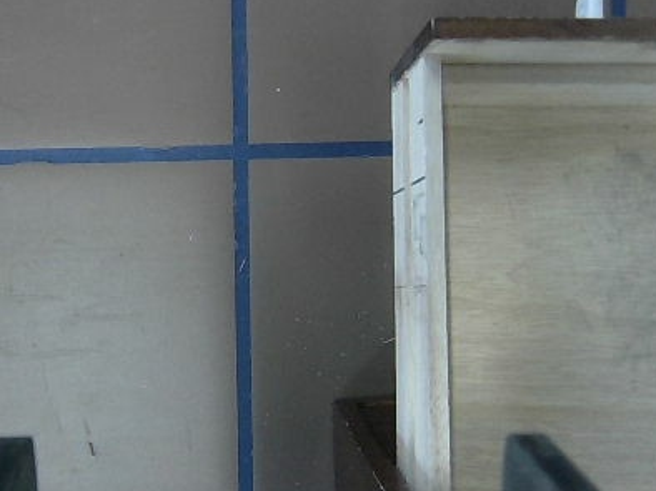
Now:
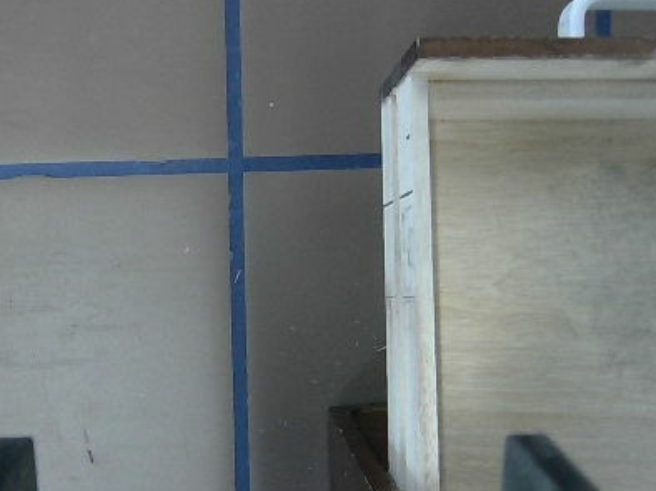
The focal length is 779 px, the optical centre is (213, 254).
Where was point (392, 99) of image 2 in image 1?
[403, 82]
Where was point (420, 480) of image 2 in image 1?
[430, 474]
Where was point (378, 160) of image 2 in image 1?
[387, 147]
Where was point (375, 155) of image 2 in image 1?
[381, 143]
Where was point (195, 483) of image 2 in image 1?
[198, 476]
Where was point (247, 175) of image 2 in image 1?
[252, 162]
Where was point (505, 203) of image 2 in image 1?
[518, 191]
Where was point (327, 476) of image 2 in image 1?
[332, 470]
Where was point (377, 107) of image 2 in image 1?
[386, 92]
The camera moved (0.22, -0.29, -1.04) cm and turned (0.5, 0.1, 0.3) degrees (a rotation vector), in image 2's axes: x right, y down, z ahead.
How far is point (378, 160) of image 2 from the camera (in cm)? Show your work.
Same point in image 1: (387, 147)
Lens distortion: small
Corrected for the turn = (387, 147) rotated by (-0.5, -0.1, -0.3) degrees = (385, 153)
Shift in x = 385 - 378 = 7 px, too small to triangulate
Depth ~ 51.0 cm
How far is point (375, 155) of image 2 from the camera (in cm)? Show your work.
Same point in image 1: (381, 143)
Lens distortion: small
Corrected for the turn = (381, 143) rotated by (-0.5, -0.1, -0.3) degrees = (379, 149)
Shift in y = 149 - 155 = -6 px, too small to triangulate
Depth ~ 50.9 cm
